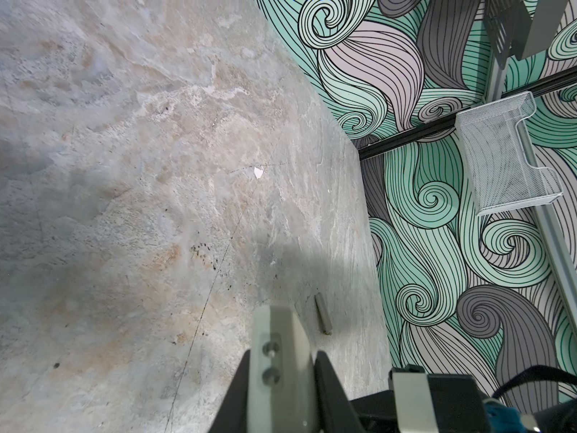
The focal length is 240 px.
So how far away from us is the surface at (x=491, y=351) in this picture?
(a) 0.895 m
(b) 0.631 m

b

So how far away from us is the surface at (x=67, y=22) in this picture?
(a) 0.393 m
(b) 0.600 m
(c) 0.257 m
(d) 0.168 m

d

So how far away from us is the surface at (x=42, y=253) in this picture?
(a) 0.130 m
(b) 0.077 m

a

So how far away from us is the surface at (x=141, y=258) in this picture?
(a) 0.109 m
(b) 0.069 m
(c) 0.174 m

c

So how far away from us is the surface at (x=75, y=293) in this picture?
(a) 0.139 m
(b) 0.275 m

a

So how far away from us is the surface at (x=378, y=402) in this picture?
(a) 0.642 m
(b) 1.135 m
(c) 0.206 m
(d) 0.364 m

c

